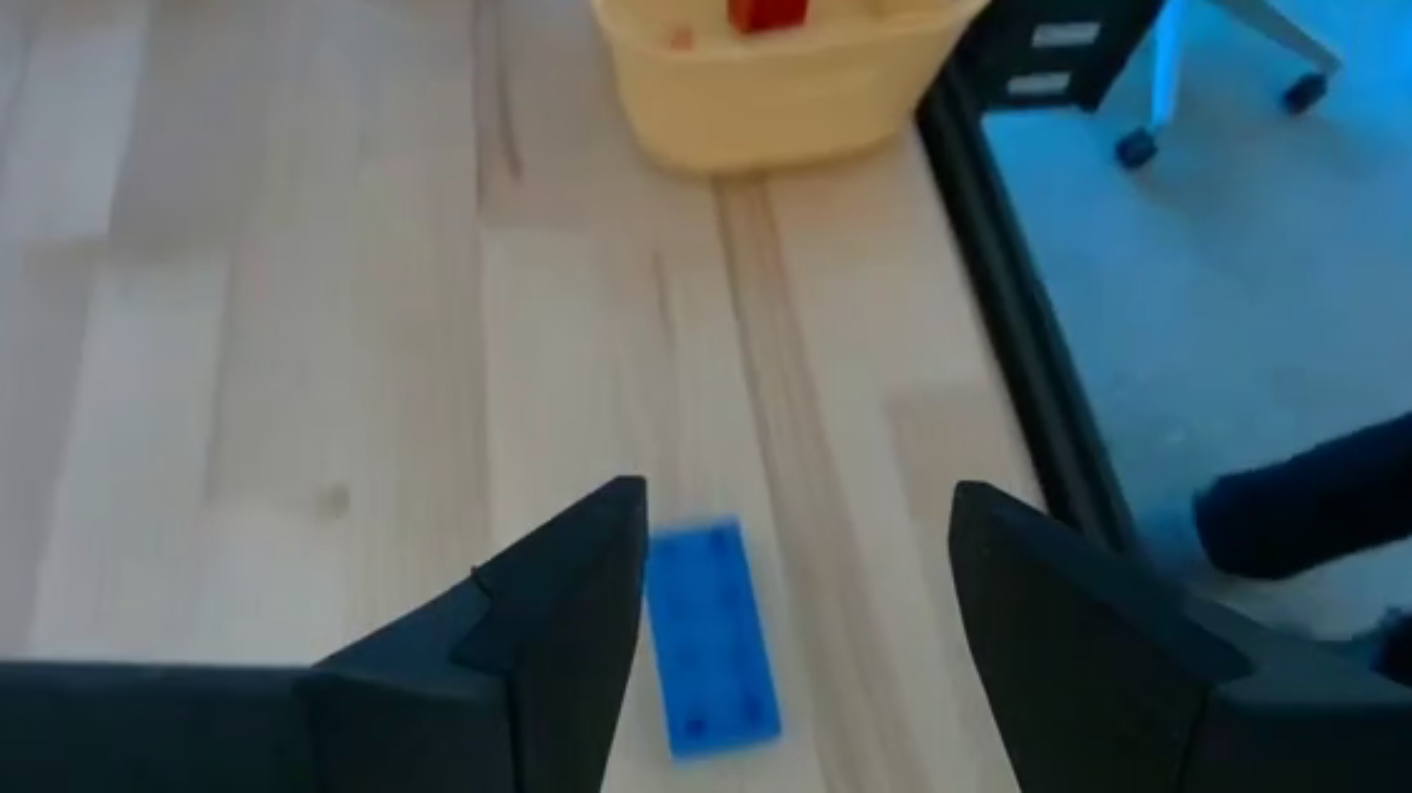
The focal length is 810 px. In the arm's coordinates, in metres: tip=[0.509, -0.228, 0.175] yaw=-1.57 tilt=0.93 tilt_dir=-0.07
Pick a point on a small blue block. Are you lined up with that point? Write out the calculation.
Small blue block: pixel (714, 669)
Going straight down, the gripper lands at: (714, 719)
Gap right in the image ≈ 0.000 m
Gap up in the image ≈ 0.013 m
Image right, in the arm's axes = (cos(yaw), sin(yaw)) = (cos(-1.57), sin(-1.57)) = (0.001, -1.000)
Image up, in the arm's axes = (-sin(yaw), cos(yaw)) = (1.000, 0.001)
Move = gap right × image right + gap up × image up = 0.000 × (0.001, -1.000) + 0.013 × (1.000, 0.001) = (0.013, 0.000) m
New position = tip + move = (0.509, -0.228) + (0.013, 0.000) = (0.522, -0.228) m
Distance to move = √(0.013² + 0.000²) = 0.013 m
Lined up (within 0.02 m)? 0.013 < 0.02, so yes
